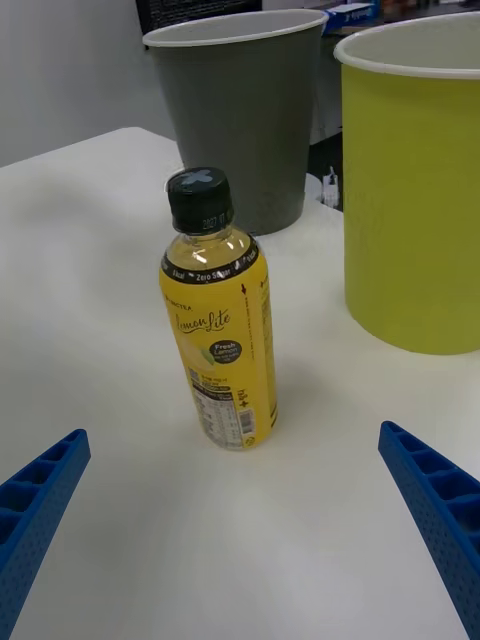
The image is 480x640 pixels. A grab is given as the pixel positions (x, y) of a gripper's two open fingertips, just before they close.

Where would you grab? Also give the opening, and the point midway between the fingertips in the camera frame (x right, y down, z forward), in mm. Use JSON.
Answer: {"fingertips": [[146, 255], [264, 220]], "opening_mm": 66, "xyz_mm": [-15, -45, 205]}

